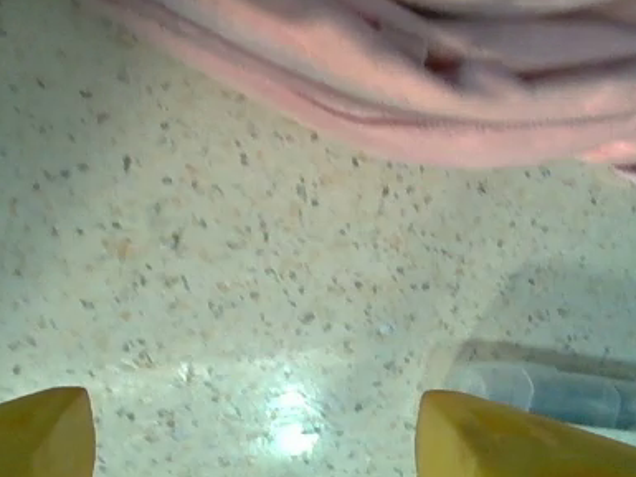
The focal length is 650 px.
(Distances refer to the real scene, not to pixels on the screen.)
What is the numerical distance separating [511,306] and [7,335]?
0.175 meters

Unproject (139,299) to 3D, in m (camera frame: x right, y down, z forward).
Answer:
(-0.052, 0.018, 0.185)

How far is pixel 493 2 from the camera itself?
13.2 centimetres

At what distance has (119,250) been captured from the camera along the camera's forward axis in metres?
0.179

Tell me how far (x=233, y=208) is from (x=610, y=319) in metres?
0.169

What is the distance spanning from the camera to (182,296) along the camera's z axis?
190 millimetres

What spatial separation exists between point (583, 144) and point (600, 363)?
0.453 ft

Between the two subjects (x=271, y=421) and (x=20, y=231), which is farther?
(x=271, y=421)

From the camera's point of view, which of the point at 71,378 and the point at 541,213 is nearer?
the point at 71,378

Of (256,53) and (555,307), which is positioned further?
(555,307)

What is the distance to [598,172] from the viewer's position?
0.257m

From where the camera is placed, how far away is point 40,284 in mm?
171

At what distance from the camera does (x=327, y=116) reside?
15.0cm

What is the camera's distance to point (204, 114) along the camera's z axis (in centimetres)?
18.3

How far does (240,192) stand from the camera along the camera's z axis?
0.192 meters

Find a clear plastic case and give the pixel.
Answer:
(590, 382)

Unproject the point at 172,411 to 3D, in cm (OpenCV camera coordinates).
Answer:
(-4.4, 5.3, 19.6)

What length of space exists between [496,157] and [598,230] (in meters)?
0.113
